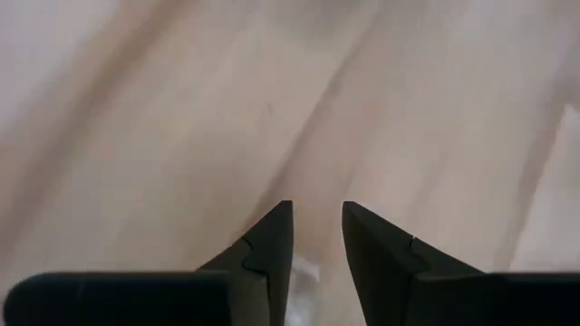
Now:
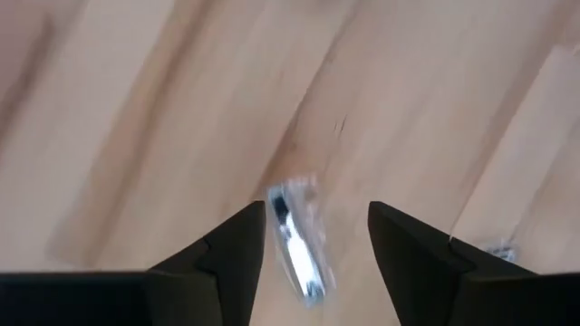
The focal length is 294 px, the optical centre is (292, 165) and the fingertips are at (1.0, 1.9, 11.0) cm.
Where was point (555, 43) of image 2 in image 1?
[568, 103]
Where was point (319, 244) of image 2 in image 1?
out of view
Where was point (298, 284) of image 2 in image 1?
out of view
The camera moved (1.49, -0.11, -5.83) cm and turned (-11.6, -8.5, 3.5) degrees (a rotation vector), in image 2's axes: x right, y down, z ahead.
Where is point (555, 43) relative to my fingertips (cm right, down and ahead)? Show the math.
Same point in image 1: (568, 103)
Lens distortion: small
Without the rotation = (568, 103) rotated by (11.6, 8.5, -3.5) degrees = (686, -5)
Parallax in x = 686 - 555 = 131 px
Pixels from centre = 686 - 292 = 394 px
Depth = (focal length * move right - pixels from centre * move ahead) / parallax = (294 * 1.49 - 394 * (-5.83)) / 131 = (438.06 - (-2297.02)) / 131 = 2735.08 / 131 = 20.9 cm
Right of the camera: about 19.0 cm
Down from the camera: about -8.8 cm
From the fingertips = (right, down, depth) - fingertips = (19.0, -8.8, 20.9) - (1.0, 1.9, 11.0) = (18.0, -10.7, 9.9) cm
Between the fingers? no
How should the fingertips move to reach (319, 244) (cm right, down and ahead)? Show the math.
Same point in image 1: out of view, so can't triangulate
Depth: about 19.7 cm
Right of the camera = (x - centre x) * depth / focal length = (319 - 292) * 19.7 / 294 = 1.8 cm
Down from the camera = (y - centre y) * depth / focal length = (244 - 165) * 19.7 / 294 = 5.3 cm
From the fingertips = (right, down, depth) - fingertips = (1.8, 5.3, 19.7) - (1.0, 1.9, 11.0) = (0.8, 3.4, 8.7) cm
Between the fingers? no
